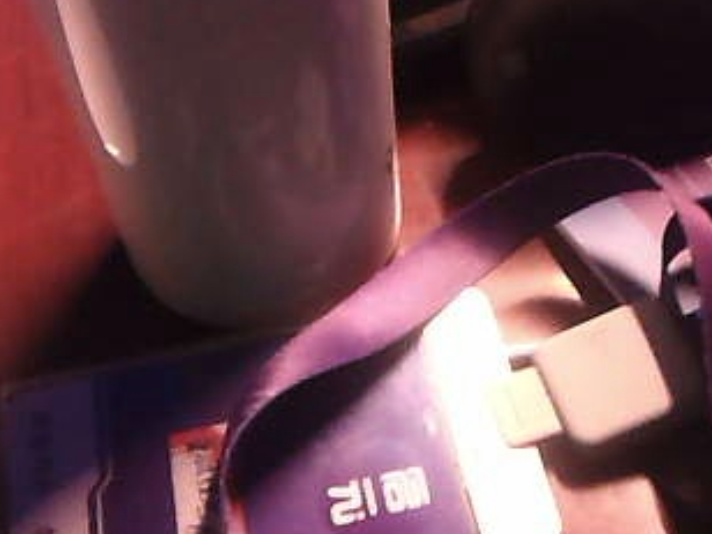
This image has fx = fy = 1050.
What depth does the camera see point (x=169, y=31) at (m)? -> Close to 0.174 meters.
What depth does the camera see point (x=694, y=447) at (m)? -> Close to 0.204 meters.
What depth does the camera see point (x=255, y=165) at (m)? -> Close to 0.198 meters.
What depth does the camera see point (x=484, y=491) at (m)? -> Close to 0.203 meters.
